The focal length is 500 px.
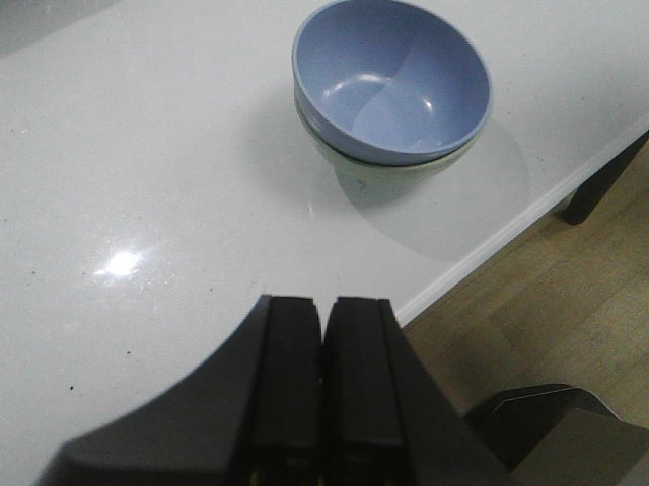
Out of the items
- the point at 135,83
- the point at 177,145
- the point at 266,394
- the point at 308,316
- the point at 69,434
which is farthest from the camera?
the point at 135,83

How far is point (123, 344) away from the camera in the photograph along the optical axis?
0.320m

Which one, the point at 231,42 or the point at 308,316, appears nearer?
the point at 308,316

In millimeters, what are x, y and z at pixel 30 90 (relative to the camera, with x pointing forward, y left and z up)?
(420, 247, 109)

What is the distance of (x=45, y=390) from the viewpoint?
1.012 feet

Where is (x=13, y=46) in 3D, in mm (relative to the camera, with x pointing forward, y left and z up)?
(446, 278, 156)

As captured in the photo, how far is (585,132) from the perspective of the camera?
0.384 metres

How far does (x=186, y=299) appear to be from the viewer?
33.2 centimetres

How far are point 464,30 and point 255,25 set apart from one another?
186mm

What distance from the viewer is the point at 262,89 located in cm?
41.4

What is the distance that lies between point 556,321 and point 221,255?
98.3cm

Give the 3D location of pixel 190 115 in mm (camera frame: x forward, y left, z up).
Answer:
(403, 109, 85)

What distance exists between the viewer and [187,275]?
34.0cm

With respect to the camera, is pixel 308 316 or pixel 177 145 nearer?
pixel 308 316

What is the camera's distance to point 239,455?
0.215ft

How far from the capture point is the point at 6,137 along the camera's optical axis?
39.7 centimetres

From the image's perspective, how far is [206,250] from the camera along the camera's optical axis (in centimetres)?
34.8

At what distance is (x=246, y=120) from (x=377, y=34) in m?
0.121

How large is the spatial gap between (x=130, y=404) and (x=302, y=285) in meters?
0.127

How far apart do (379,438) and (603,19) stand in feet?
1.584

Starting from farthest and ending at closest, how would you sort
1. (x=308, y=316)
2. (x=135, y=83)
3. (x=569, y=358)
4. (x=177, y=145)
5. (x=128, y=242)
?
(x=569, y=358) > (x=135, y=83) > (x=177, y=145) > (x=128, y=242) > (x=308, y=316)

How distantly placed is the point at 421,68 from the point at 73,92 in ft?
0.936

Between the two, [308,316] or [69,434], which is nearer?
[308,316]
